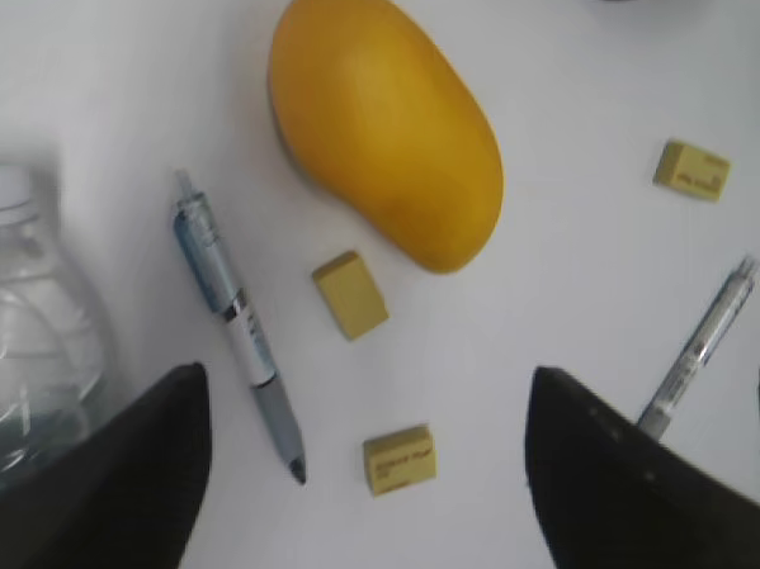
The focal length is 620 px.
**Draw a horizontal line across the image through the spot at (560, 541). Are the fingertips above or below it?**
above

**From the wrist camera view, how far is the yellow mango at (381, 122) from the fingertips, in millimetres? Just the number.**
116

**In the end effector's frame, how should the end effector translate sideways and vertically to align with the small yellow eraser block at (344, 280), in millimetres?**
left: 7; down: 35

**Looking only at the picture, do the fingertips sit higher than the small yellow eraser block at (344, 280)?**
no

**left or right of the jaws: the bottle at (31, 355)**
left

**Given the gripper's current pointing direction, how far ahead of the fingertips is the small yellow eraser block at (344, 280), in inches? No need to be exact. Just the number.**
5

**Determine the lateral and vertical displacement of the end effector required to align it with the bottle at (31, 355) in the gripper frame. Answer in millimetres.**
left: 103; down: 30

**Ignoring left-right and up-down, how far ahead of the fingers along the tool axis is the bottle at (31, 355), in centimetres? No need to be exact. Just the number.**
7

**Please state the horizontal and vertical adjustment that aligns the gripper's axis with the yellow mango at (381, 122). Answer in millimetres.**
right: 6; up: 36

